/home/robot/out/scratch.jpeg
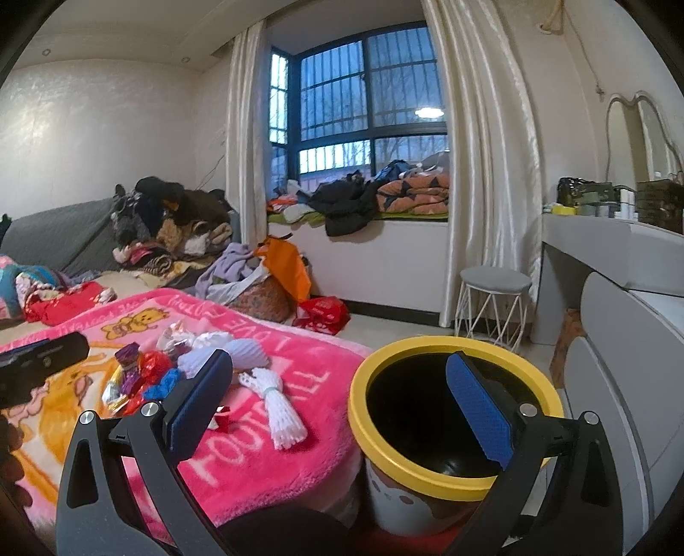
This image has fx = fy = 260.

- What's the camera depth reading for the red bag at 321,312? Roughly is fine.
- approximately 1.6 meters
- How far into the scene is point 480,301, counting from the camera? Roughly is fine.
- approximately 1.2 meters
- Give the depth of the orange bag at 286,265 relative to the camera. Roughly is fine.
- approximately 1.7 meters
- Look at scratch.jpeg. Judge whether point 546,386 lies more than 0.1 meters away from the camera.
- yes
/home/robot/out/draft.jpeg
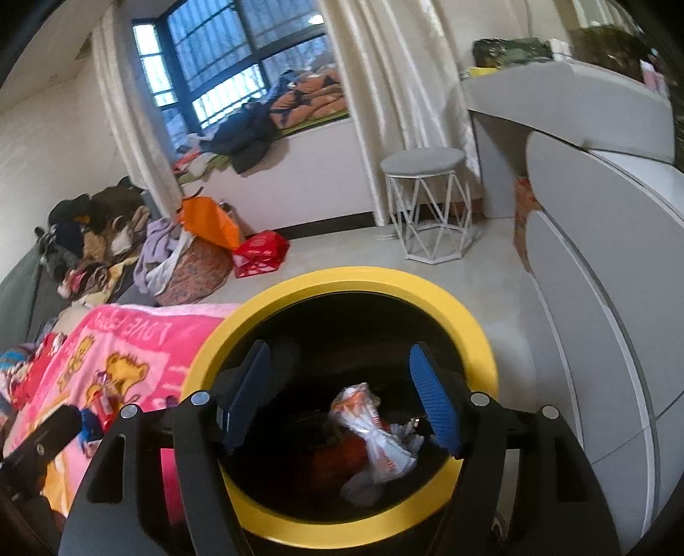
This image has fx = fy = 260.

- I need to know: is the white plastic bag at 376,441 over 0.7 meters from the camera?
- no
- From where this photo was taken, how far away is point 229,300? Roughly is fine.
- approximately 1.4 meters
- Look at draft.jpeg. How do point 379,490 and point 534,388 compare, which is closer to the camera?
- point 379,490
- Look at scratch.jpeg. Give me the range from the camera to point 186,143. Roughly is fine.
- approximately 2.2 meters
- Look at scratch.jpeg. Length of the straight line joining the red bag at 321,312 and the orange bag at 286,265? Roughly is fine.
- approximately 0.4 meters
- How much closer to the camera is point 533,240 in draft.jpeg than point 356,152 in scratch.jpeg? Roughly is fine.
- 1.8 meters
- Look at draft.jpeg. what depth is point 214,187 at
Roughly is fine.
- approximately 1.6 meters
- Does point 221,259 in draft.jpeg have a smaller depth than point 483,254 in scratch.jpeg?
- no
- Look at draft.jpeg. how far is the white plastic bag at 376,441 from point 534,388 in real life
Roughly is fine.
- approximately 0.5 meters
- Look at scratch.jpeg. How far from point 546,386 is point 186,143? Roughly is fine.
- approximately 3.2 meters
